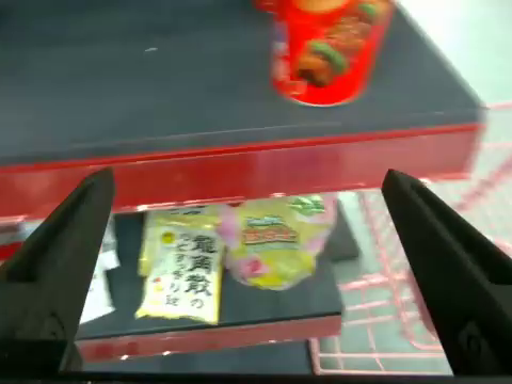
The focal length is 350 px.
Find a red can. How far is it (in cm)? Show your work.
Pixel: (330, 31)
Opposite edges: (273, 52), (377, 52)
Size in the image = 377 − 273 = 104 px
Real size ≈ 6.2 cm
Depth = focal length × real size ÷ size in the image = 350 × 6.2 ÷ 104 = 20.9 cm
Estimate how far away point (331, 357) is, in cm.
90.6
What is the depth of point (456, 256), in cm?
8.6
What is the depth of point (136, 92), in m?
0.258
